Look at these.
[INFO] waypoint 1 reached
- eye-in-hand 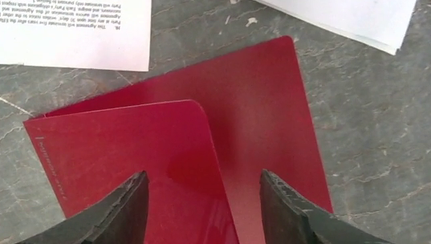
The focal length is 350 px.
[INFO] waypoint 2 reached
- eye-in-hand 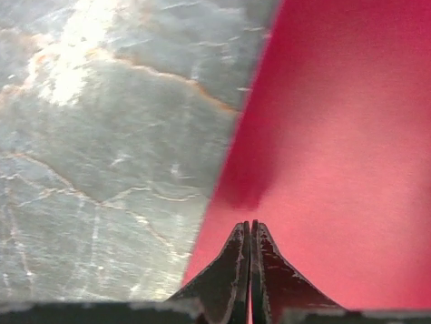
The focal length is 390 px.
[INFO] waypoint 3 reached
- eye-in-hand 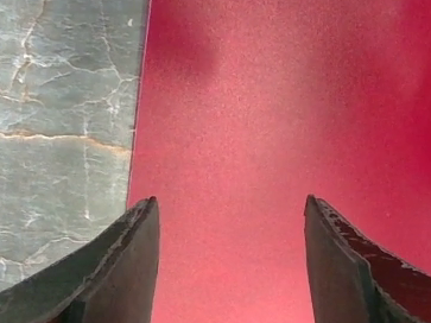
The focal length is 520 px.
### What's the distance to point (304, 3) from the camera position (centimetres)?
19.0

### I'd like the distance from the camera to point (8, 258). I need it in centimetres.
20.7

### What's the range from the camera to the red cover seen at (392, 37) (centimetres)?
20.7

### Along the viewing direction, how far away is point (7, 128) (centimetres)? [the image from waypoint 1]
29.6

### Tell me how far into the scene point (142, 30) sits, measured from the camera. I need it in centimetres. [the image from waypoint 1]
30.4

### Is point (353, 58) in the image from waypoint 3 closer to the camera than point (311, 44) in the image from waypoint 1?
yes

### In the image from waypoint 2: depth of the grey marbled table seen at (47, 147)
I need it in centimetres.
14.8

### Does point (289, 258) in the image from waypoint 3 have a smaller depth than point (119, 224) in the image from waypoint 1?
no

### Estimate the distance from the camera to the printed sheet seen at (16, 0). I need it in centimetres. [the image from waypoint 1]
28.1

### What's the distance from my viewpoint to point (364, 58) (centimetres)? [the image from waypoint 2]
13.9

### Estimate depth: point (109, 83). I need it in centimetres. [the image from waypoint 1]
30.6

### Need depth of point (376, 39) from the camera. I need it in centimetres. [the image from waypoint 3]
20.6

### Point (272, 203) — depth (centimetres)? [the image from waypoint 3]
23.0

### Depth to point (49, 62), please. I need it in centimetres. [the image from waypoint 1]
29.3

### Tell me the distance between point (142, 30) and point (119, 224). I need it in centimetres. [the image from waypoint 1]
23.4

